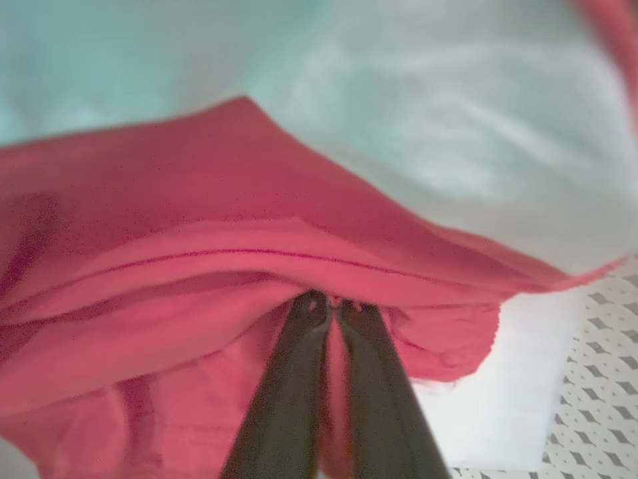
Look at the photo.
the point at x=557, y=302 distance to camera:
6 inches
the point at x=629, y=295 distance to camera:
5 inches
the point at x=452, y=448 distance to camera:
8 inches
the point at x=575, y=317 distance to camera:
6 inches
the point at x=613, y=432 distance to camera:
6 inches
